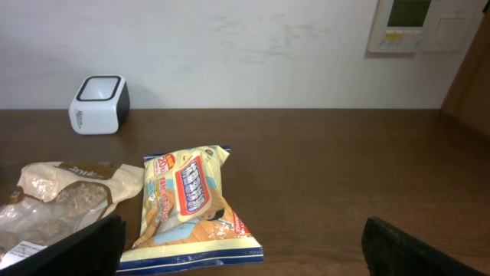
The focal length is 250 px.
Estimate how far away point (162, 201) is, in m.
0.299
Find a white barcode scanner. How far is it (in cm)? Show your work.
Location: (99, 106)
Edge pixels: (70, 105), (129, 105)
Size in the image = 129 - 70 = 59 px
Physical size ≈ 11.6 cm
Depth = focal length · physical size / size in the image = 250 · 11.6 / 59 = 49.2 cm
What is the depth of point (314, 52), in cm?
58.9
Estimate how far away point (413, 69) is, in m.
0.624
